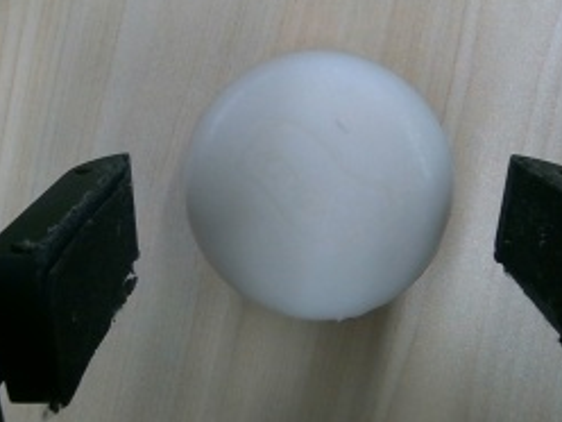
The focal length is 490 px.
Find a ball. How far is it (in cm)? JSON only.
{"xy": [316, 182], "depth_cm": 11.2}
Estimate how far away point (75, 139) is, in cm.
15.7
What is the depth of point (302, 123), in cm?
11.3
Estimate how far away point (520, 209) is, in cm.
9.0
